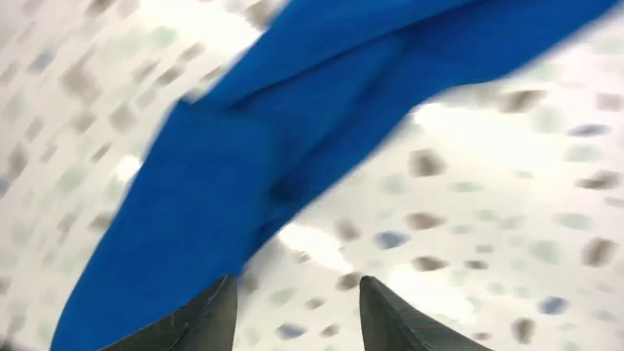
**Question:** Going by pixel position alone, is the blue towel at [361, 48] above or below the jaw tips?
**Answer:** above

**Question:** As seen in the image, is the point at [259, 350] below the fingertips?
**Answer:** yes

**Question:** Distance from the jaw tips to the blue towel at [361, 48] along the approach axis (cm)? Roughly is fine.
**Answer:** 15

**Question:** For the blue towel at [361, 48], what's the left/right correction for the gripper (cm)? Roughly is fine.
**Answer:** 3 right

